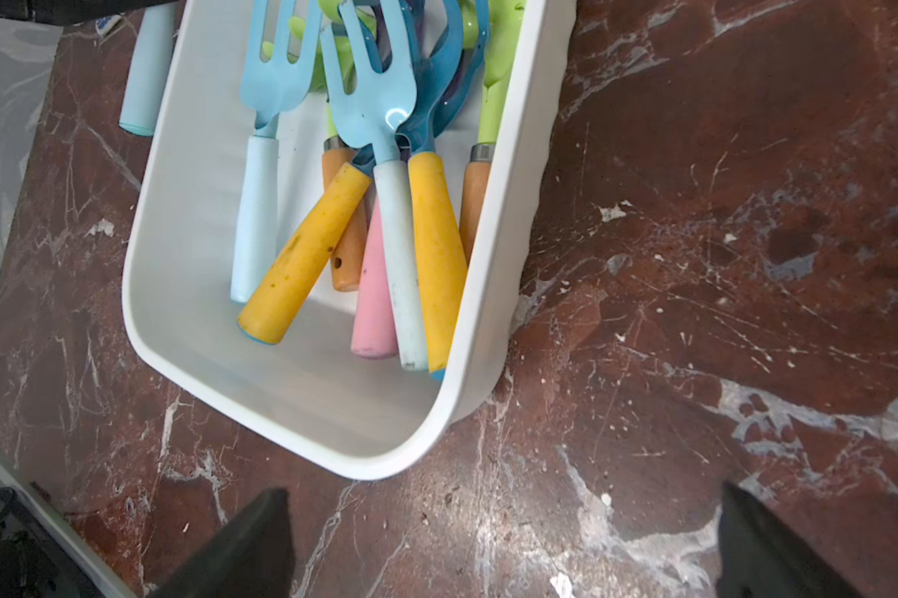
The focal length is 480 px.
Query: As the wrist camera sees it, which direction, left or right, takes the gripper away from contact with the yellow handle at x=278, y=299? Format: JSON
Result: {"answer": "right"}
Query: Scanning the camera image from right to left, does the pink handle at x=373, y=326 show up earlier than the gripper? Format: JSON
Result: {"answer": "no"}
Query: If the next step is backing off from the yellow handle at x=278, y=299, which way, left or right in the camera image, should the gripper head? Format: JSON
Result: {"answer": "right"}
